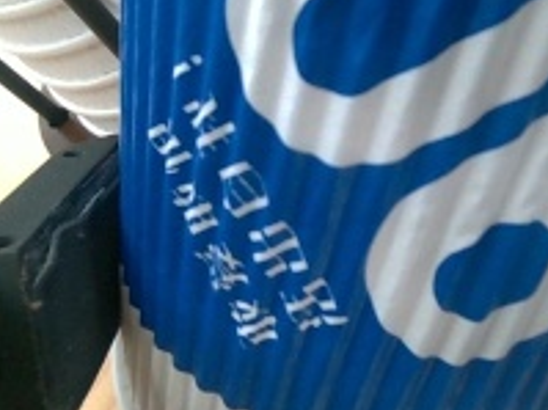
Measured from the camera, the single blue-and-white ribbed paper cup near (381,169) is 6 cm away.
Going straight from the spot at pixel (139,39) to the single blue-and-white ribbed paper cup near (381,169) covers 3 cm.
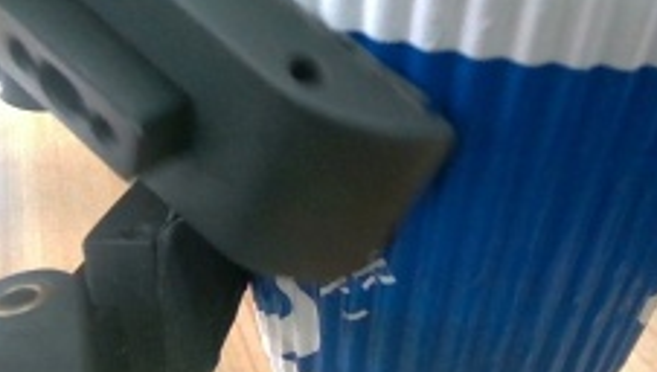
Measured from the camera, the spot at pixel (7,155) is 28 cm away.
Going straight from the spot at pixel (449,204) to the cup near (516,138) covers 1 cm.
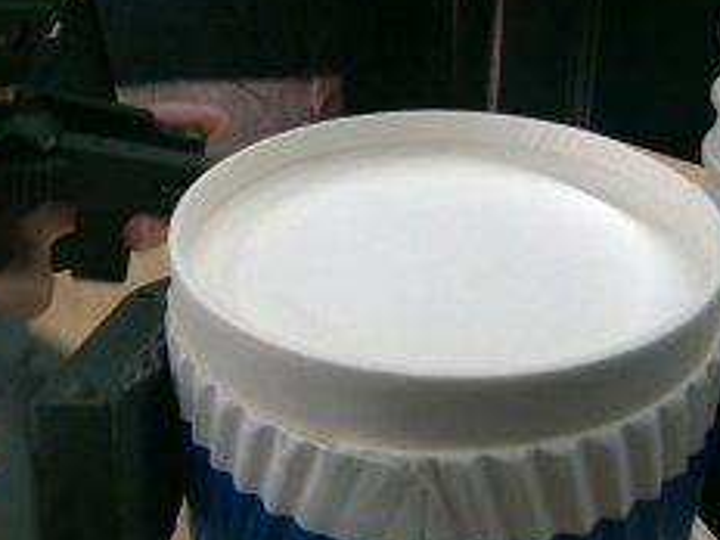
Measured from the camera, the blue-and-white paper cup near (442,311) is 7 cm away.
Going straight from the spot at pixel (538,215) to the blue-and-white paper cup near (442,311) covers 2 cm.
